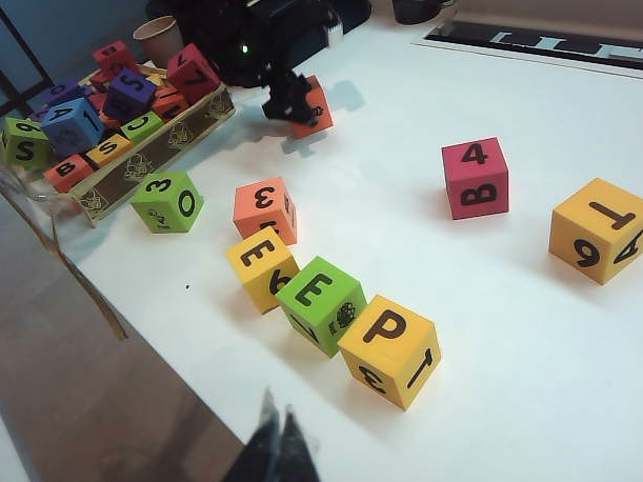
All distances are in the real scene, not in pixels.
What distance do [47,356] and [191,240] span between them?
4.138 ft

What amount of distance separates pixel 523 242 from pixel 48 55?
116.10 inches

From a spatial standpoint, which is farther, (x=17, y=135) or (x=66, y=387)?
(x=66, y=387)

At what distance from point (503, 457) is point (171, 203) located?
15.64 inches

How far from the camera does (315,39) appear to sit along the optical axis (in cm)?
76.8

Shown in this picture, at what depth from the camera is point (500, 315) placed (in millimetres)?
378

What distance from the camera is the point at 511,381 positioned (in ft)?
1.12

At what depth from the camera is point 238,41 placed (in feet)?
1.67

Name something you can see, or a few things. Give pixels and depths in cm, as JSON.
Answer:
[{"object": "cardboard tray", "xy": [141, 153], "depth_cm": 63.4}, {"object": "coral block", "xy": [314, 106], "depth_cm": 59.6}]

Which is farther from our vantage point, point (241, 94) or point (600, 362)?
point (241, 94)

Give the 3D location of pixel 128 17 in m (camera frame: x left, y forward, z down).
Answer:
(1.164, 2.901, -1.353)

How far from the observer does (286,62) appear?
55.6cm

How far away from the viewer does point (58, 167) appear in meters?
0.64

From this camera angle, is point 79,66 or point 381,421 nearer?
point 381,421

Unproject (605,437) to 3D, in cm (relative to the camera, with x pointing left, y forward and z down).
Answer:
(-17.9, 30.2, 12.3)

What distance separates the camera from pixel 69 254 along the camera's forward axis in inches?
23.18

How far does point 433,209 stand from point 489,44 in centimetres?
32.5

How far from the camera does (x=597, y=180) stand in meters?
0.38
